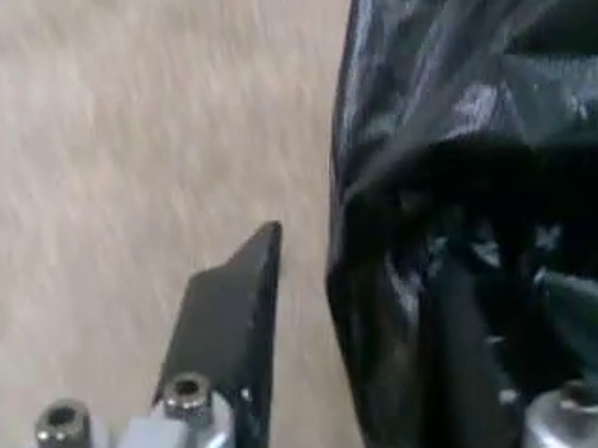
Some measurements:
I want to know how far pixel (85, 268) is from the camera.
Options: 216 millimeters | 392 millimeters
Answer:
392 millimeters
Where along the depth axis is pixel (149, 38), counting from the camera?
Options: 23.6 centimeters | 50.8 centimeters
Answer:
50.8 centimeters
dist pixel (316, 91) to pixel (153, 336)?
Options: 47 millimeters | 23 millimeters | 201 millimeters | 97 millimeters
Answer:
201 millimeters
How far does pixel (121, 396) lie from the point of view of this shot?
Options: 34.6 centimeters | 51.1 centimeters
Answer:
34.6 centimeters
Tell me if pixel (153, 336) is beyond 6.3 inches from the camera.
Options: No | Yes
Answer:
Yes
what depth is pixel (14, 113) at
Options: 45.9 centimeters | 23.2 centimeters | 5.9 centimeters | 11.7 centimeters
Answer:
45.9 centimeters
